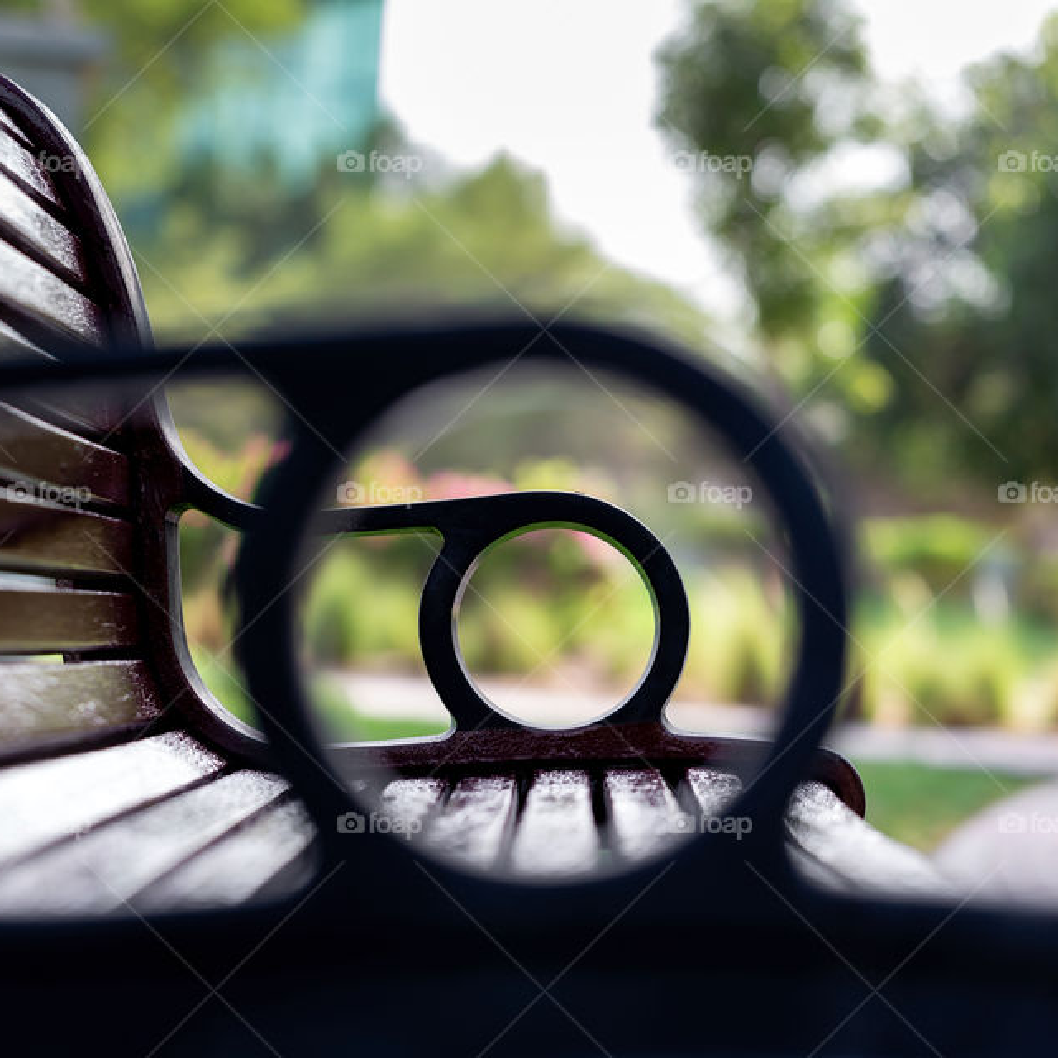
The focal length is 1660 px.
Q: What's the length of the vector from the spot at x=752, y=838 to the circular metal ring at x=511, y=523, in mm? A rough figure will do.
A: 486 mm.
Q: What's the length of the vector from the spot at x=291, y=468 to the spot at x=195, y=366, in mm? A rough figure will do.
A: 72 mm.
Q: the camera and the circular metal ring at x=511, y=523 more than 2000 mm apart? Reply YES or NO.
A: NO.
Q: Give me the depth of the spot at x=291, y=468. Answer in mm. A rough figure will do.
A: 729 mm.
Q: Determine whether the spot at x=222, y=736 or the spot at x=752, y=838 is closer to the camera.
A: The spot at x=752, y=838.
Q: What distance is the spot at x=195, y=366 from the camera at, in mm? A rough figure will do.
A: 759 mm.
